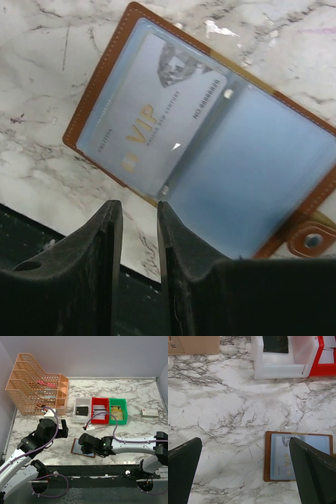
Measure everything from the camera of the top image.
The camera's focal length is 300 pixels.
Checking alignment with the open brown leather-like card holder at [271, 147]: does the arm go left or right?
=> right
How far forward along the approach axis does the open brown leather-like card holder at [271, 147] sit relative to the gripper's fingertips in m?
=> 0.037 m
